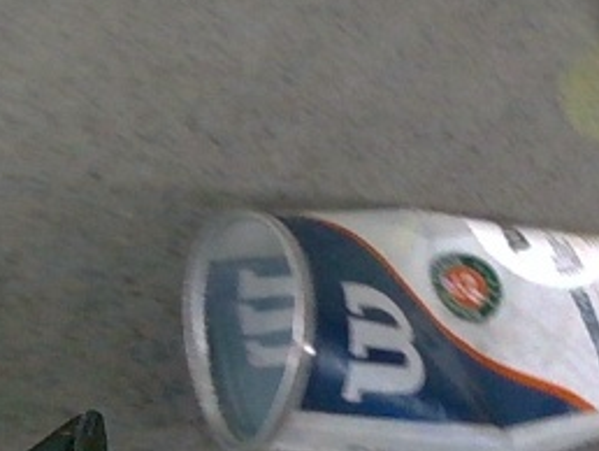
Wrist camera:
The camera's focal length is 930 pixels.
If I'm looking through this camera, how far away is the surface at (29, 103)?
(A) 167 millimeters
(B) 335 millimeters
B
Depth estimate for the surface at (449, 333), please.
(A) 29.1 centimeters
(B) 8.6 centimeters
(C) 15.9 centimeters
A
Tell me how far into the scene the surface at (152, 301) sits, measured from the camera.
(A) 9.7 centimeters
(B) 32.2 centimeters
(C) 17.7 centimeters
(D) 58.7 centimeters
B
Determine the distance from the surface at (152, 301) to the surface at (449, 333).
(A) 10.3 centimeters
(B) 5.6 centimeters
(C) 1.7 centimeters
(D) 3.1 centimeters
A
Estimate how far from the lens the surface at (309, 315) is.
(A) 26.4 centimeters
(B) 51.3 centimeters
A
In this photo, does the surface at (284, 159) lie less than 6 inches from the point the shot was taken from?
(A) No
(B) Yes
A
